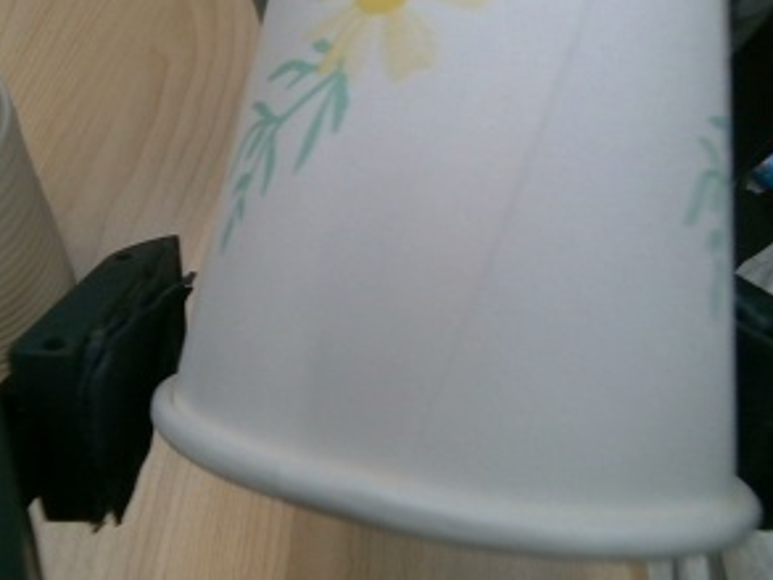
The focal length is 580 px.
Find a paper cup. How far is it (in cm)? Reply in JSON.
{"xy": [455, 378], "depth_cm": 5.5}
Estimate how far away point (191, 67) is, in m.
0.326
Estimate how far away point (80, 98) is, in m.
0.298
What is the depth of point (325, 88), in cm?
7.1
